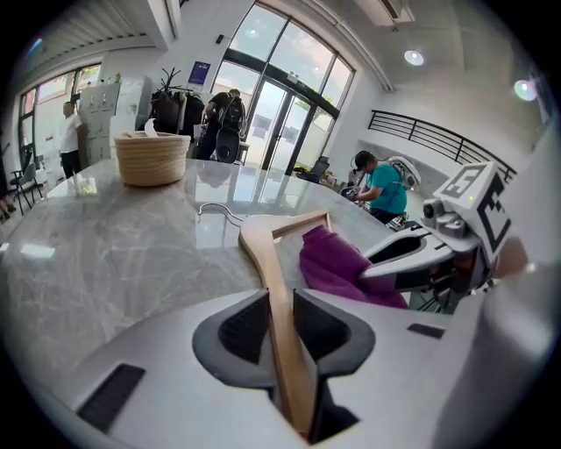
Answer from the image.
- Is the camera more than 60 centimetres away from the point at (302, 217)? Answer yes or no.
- No
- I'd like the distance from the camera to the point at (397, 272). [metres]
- 0.099 metres
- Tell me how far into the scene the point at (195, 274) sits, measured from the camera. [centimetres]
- 10.8 centimetres
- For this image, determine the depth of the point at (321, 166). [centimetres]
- 332.6 centimetres
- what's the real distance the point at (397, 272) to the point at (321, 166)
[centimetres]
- 374.7 centimetres
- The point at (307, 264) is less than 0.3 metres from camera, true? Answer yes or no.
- Yes
